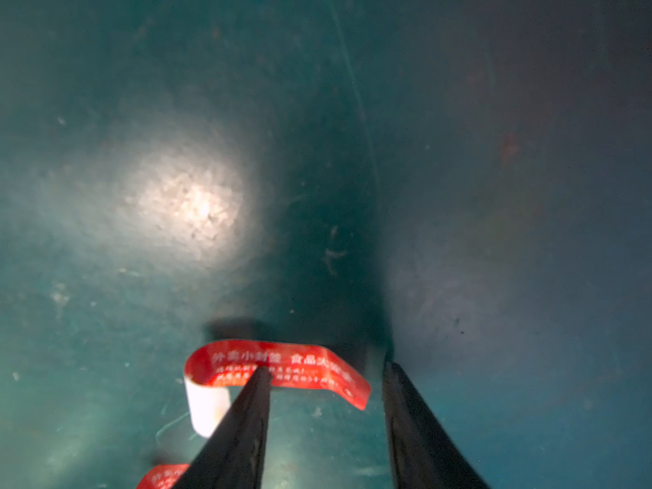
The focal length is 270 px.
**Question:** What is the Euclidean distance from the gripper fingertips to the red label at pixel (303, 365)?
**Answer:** 13 mm

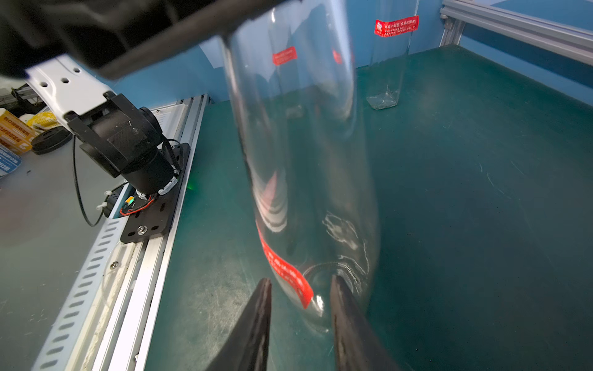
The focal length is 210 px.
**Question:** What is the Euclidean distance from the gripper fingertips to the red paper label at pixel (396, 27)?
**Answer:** 398 mm

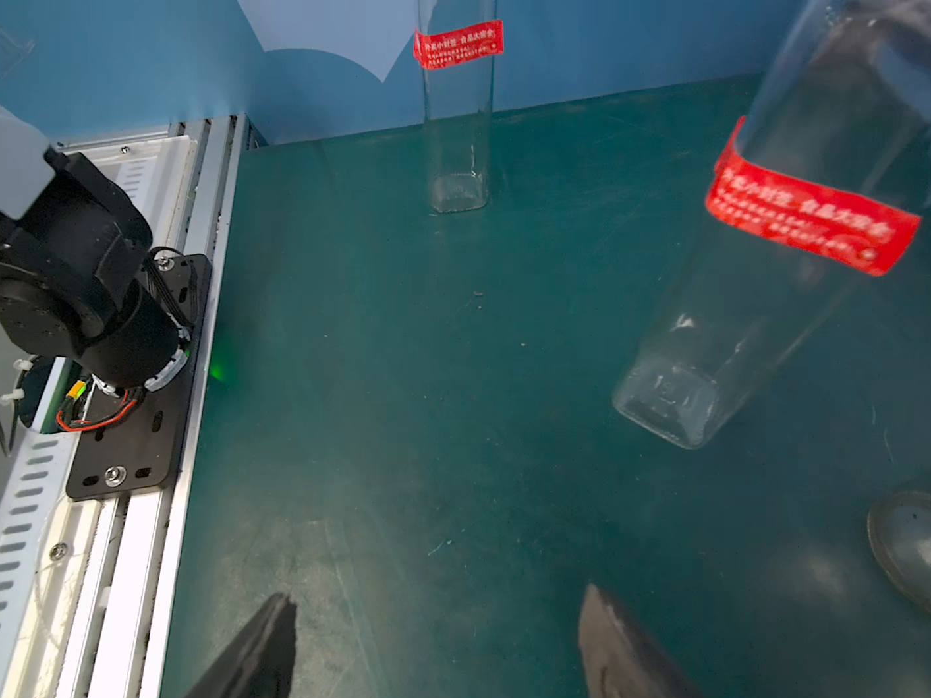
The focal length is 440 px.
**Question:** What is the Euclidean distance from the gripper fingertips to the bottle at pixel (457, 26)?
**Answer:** 338 mm

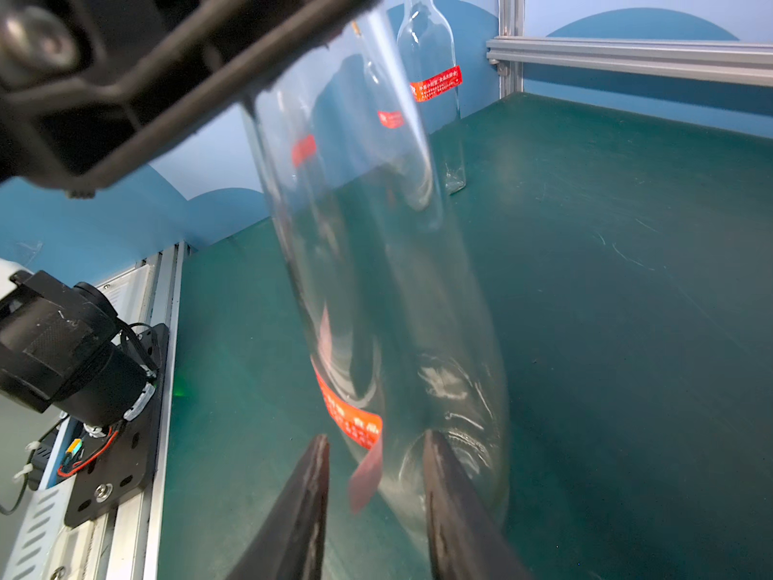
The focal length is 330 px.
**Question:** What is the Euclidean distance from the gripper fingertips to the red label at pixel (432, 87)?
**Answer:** 395 mm

